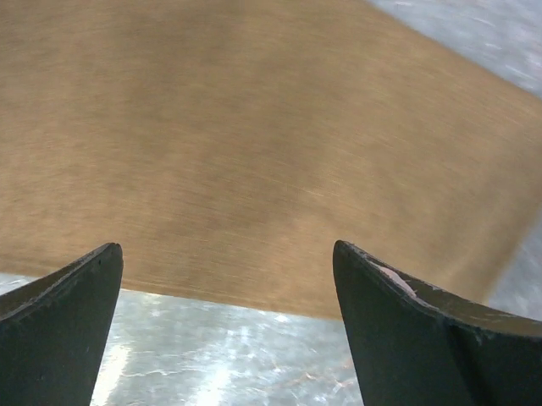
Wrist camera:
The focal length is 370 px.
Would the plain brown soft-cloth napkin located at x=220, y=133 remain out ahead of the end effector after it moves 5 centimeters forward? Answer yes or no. Yes
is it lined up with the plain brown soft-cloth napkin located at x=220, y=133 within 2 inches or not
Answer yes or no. Yes
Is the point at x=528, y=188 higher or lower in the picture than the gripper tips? Higher
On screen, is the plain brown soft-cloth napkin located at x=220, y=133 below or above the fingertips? Above
